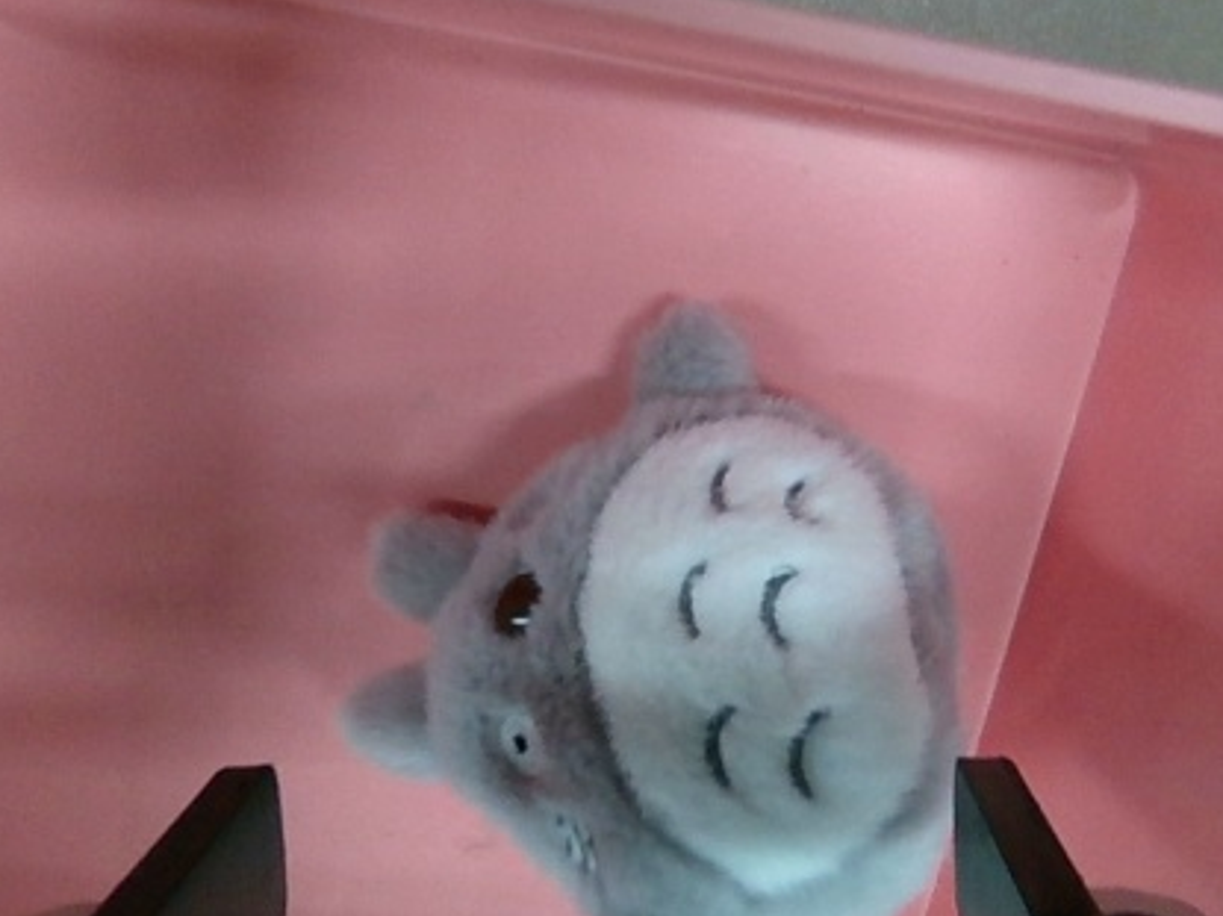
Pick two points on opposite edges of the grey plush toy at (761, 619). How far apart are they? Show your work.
Real span: about 8.6 cm
Edges: (508, 828), (918, 492)
Span in pixels = sqrt((918 - 508)^2 + (828 - 492)^2) = 530 px
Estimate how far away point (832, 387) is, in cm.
22.2
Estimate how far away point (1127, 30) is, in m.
0.207
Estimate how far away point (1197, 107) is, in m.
0.114
